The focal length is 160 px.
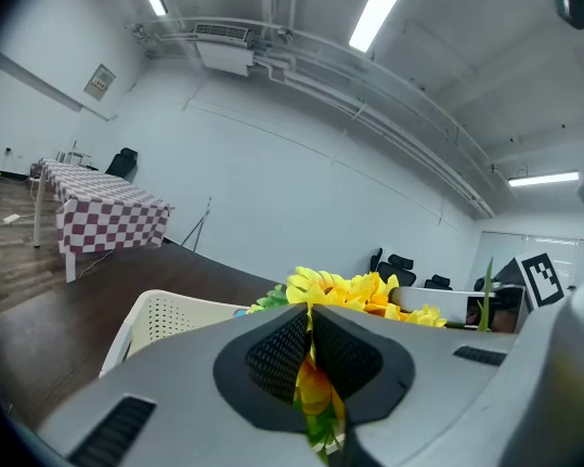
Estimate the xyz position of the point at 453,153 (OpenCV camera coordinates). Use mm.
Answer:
(3050, -1483, 2006)

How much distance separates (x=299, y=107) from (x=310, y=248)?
6.876 feet

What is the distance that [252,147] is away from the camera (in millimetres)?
2071

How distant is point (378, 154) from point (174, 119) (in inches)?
128.36

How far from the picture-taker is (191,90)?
1877mm

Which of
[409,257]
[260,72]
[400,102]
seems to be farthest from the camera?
[409,257]

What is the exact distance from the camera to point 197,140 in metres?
2.007

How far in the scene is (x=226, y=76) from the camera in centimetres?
188.0

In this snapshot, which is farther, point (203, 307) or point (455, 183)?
point (455, 183)

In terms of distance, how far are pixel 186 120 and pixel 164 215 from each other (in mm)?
1729

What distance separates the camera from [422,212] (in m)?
2.295

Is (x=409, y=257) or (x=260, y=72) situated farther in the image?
(x=409, y=257)

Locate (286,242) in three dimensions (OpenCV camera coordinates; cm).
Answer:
(-7.5, 12.0, 224.4)

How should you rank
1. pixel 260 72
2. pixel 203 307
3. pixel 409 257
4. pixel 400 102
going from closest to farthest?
pixel 203 307 → pixel 400 102 → pixel 260 72 → pixel 409 257

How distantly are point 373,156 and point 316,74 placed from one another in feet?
5.000

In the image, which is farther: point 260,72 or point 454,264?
point 454,264

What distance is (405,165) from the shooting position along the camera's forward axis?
2.197 m

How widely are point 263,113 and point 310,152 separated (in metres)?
0.913

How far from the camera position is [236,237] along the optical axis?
2.206 metres

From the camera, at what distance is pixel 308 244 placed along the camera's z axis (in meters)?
2.262

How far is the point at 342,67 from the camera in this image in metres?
1.436

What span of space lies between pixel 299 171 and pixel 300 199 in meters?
0.394

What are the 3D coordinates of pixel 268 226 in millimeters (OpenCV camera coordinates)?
(-323, -86, 2209)
